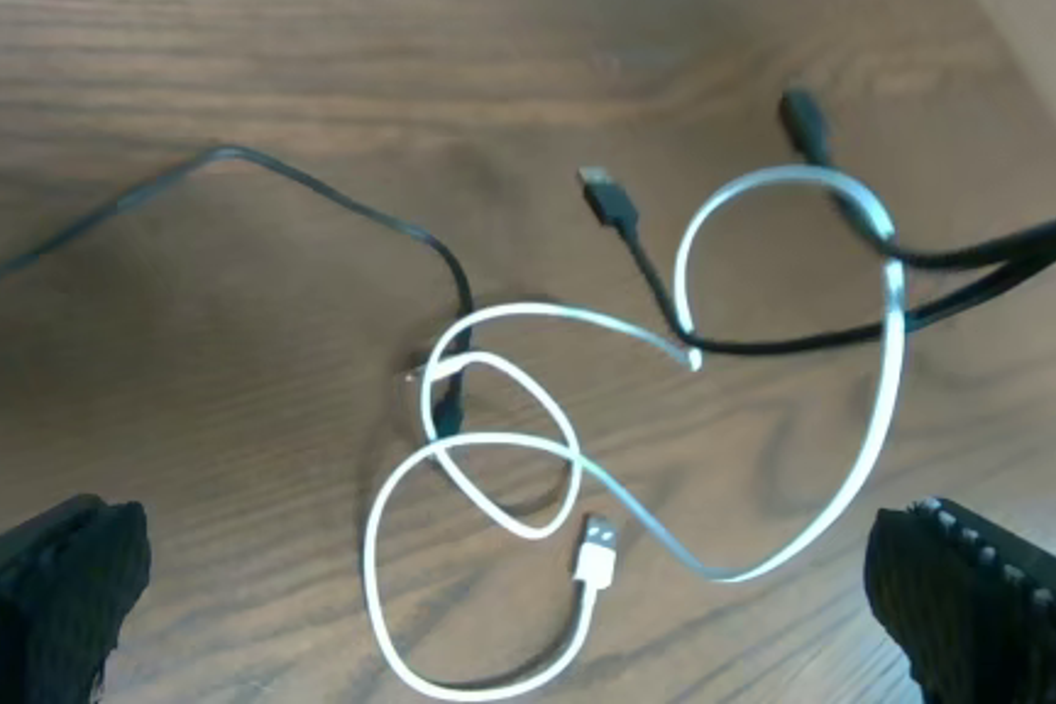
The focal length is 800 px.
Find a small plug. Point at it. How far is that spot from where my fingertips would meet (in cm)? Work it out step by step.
Where the fingertips would meet: at (506, 546), depth ≈ 9.5 cm
Small plug: at (597, 546), depth ≈ 32.6 cm
Ahead = object depth - fingertip depth = 32.6 - 9.5 = 23.1 cm
Right of the fingertips ≈ 3.5 cm
Down from the fingertips ≈ 8.2 cm
Distance = √(ahead² + right² + down²) = √(23.1² + 3.5² + 8.2²) = 24.8 cm
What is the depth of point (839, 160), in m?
0.539
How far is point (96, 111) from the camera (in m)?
0.303
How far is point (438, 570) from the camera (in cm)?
29.3
